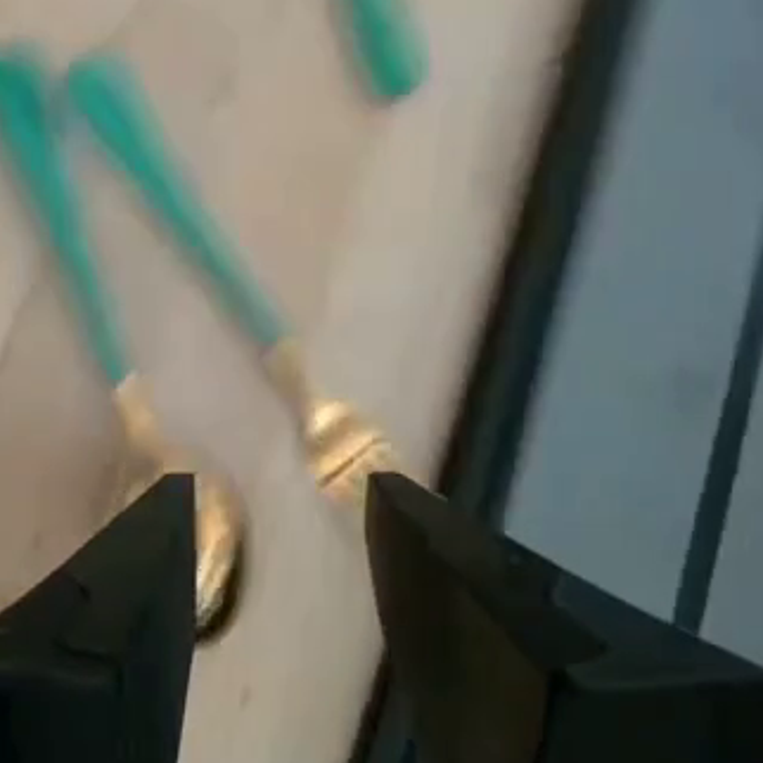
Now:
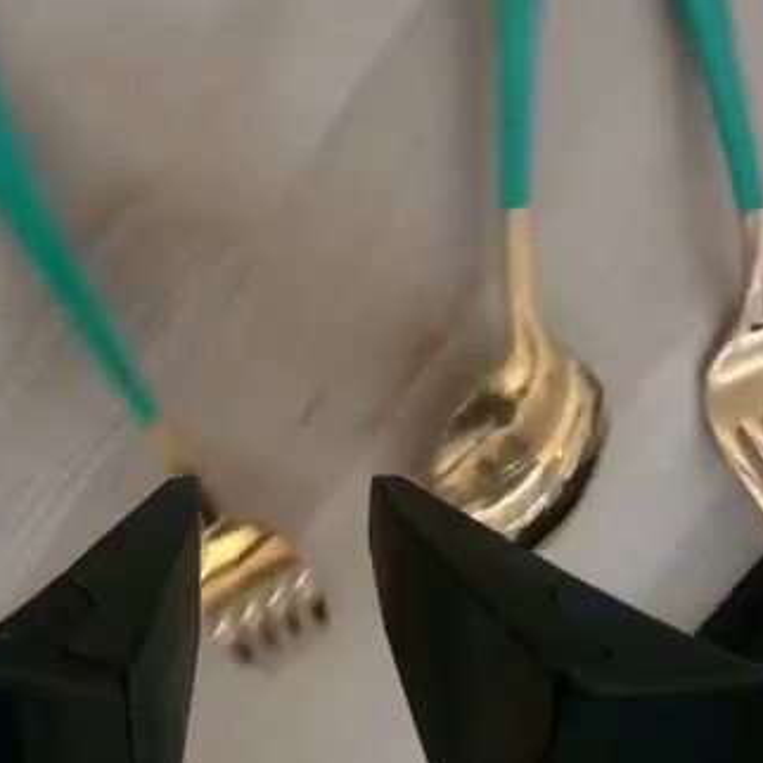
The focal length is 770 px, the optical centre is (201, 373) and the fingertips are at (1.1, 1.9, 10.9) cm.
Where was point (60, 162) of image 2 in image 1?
out of view
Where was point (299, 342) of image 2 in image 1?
[16, 497]
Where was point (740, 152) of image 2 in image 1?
[253, 308]
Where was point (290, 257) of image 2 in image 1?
out of view
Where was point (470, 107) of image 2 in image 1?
[75, 329]
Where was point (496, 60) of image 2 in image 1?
[79, 297]
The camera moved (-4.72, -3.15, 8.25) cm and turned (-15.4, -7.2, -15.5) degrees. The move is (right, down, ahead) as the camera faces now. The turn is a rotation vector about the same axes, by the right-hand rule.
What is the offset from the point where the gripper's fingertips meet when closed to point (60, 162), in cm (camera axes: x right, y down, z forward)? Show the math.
Same point in image 1: out of view, so can't triangulate
Estimated depth ≈ 14.3 cm
Right of the camera = (x - centre x) * depth / focal length = (60 - 201) * 14.3 / 770 = -2.6 cm
Down from the camera = (y - centre y) * depth / focal length = (162 - 373) * 14.3 / 770 = -3.9 cm
Offset = (right, down, depth) - fingertips = (-2.6, -3.9, 14.3) - (1.1, 1.9, 10.9) = (-3.7, -5.8, 3.4) cm
Would the fingertips close on that exact spot? no
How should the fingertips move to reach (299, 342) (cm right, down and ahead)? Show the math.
Same point in image 1: (16, 497)
Lens distortion: small
With the camera's turn undone = (16, 497) rotated by (15.4, 7.2, 15.5) degrees = (117, 250)
Parallax in x = 117 - 299 = -182 px
Pixels from centre = 117 - 201 = -84 px
Depth = (focal length * move right - pixels from centre * move ahead) / parallax = (770 * (-4.72) - (-84) * 8.25) / (-182) = (-3634.4 - (-693)) / (-182) = -2941.4 / (-182) = 16.2 cm
Right of the camera = (x - centre x) * depth / focal length = (299 - 201) * 16.2 / 770 = 2.1 cm
Down from the camera = (y - centre y) * depth / focal length = (342 - 373) * 16.2 / 770 = -0.7 cm
Offset = (right, down, depth) - fingertips = (2.1, -0.7, 16.2) - (1.1, 1.9, 10.9) = (1.0, -2.6, 5.3) cm
Would the fingertips close on that exact spot? no
